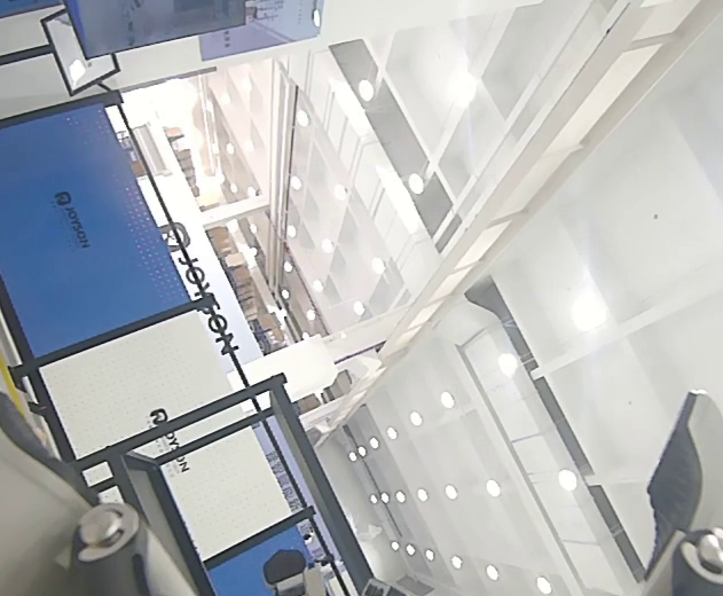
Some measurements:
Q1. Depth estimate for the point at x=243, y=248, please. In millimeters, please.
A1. 6852 mm.

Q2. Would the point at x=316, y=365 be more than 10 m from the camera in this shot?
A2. Nope.

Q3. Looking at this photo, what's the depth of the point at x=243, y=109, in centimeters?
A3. 635.0 cm.

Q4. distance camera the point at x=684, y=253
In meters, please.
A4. 4.814 m.

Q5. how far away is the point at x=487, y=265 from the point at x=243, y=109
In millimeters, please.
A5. 3168 mm.

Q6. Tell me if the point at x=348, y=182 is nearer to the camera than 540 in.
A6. Yep.

